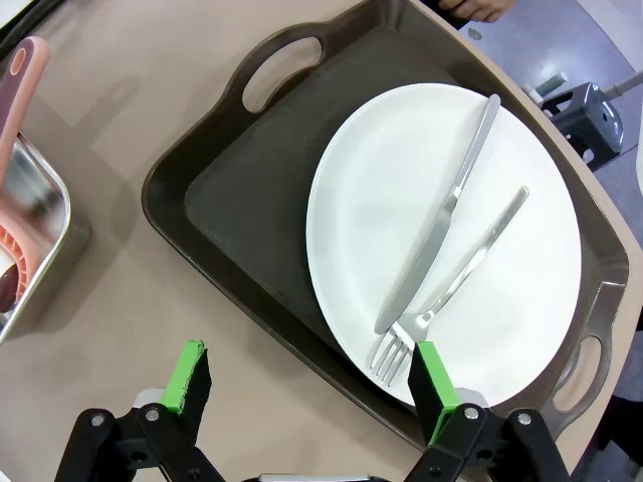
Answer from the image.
Straight-line distance, pixel <547, 292> to the knife @ <446, 211>: 12.6 cm.
Straight-line distance, pixel <361, 278> to the fork @ <475, 256>: 10.0 cm.
Straight-line distance, pixel <75, 350> to pixel <273, 245>: 16.3 cm.
Straight-line distance, pixel <130, 327> to pixel <409, 338>: 19.4 cm.
In camera coordinates, pixel <409, 338> has a depth of 24.8 cm.
Measured from the camera, the knife @ <446, 211> is 26.9 cm away.
The depth of the fork @ <475, 256> is 27.1 cm.
